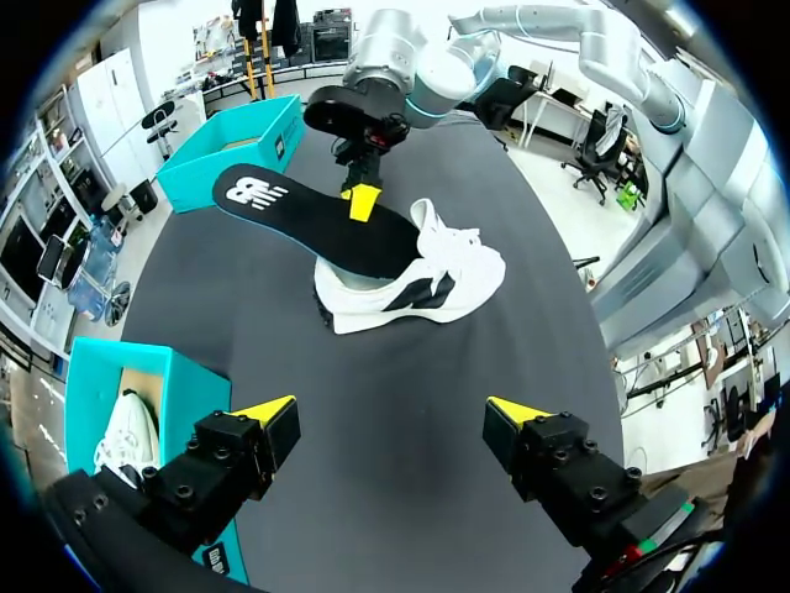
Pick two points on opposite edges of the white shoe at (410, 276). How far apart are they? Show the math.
Physical size ≈ 24.9 cm
Endpoints: (329, 324), (478, 237)
Size in pixels = √((478 − 329)² + (324 − 237)²) = 173 px
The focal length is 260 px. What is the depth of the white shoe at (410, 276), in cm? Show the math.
Distance = focal length × physical size ÷ size in pixels = 260 × 24.9 ÷ 173 = 37.4 cm
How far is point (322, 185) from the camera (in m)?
0.524
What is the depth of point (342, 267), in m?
0.265
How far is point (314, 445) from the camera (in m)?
0.287
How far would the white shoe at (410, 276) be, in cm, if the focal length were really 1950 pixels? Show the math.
Distance = focal length × physical size ÷ size in pixels = 1950 × 24.9 ÷ 173 = 280.7 cm
